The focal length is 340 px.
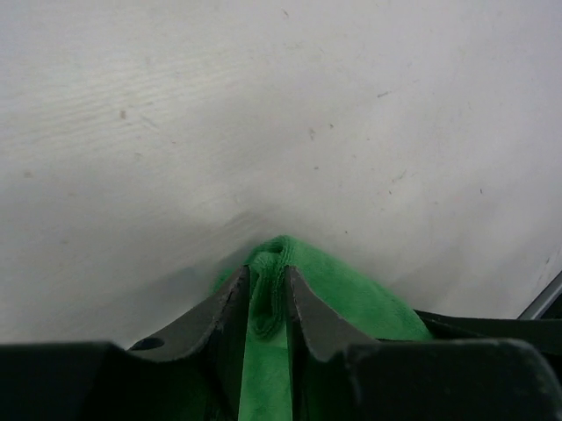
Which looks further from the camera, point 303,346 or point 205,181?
point 205,181

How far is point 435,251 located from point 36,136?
0.269 meters

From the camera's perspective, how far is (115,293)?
0.518 feet

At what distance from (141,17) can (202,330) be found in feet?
0.457

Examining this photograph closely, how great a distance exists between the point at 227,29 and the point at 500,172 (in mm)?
272

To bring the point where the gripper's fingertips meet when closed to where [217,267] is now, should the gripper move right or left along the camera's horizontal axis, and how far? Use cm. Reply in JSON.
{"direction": "left", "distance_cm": 2.9}

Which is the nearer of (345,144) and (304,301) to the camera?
(304,301)

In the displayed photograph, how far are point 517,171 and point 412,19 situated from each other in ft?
0.623

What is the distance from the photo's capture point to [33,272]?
14.0cm

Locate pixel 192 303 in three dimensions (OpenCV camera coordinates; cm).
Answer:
(-4.9, 4.7, 17.7)

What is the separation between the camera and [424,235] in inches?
10.48

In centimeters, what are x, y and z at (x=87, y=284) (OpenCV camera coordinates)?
(-8.9, 3.2, 15.1)

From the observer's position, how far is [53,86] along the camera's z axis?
136mm

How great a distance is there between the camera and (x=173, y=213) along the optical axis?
167mm

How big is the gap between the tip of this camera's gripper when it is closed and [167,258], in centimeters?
5.4

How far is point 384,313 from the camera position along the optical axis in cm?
19.4

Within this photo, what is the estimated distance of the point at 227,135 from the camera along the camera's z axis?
0.576 feet

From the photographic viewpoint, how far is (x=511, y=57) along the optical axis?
296 millimetres

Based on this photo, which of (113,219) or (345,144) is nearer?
(113,219)

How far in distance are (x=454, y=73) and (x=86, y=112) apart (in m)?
0.252

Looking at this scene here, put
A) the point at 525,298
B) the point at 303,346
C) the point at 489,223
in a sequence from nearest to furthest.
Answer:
the point at 303,346, the point at 489,223, the point at 525,298

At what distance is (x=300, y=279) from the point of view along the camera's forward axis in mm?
124

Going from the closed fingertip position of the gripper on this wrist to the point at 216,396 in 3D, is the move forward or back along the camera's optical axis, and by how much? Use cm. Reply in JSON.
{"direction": "back", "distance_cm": 8.0}

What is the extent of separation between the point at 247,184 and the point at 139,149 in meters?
0.056

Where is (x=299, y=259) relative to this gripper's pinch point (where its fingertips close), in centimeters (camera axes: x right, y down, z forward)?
(1.5, -0.2, 2.3)

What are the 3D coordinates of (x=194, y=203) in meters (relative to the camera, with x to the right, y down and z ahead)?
(-0.046, -0.005, 0.171)

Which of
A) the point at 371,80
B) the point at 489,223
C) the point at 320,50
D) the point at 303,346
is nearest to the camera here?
the point at 303,346
